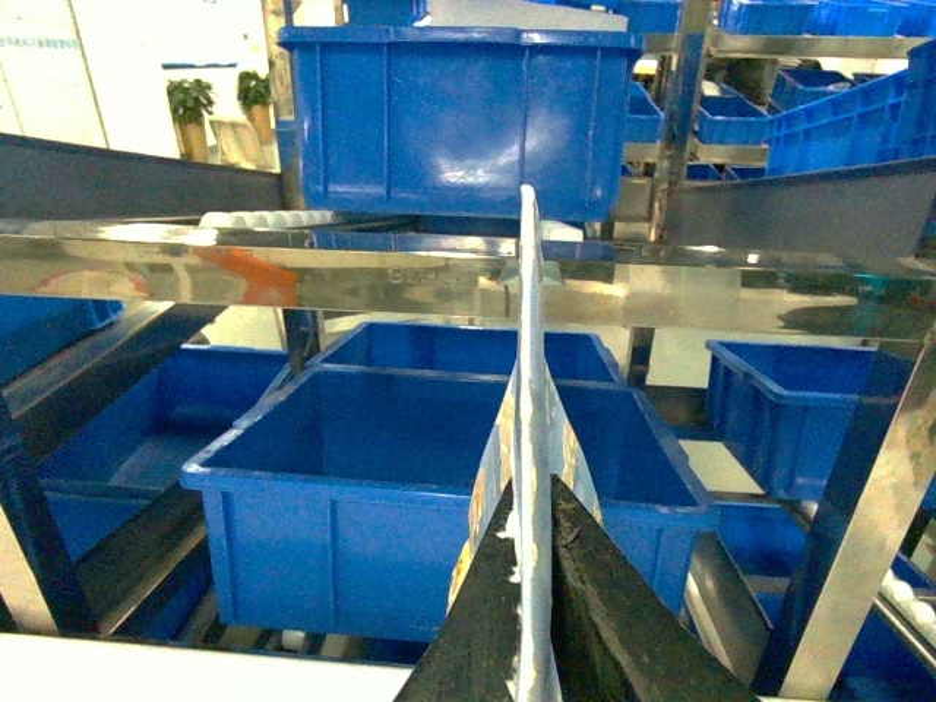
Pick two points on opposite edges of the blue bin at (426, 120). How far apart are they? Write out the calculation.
Actual size ≈ 32.9 cm
Opposite edges: (297, 116), (623, 127)
Size in pixels = √((623 − 297)² + (127 − 116)²) = 326 px
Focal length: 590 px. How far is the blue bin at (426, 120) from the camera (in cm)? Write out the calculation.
Distance = focal length × actual size / size in pixels = 590 × 32.9 / 326 = 59.5 cm
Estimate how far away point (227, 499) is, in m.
0.517
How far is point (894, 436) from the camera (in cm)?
34.7
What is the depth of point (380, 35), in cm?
55.3
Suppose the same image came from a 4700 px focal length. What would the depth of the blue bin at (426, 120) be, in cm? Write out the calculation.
Distance = focal length × actual size / size in pixels = 4700 × 32.9 / 326 = 474.3 cm
